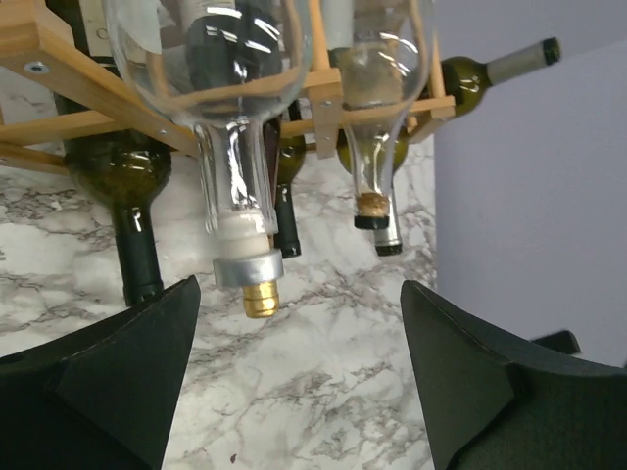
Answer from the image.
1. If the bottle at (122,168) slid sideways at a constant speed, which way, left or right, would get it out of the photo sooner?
Left
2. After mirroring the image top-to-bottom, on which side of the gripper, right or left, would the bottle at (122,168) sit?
Left
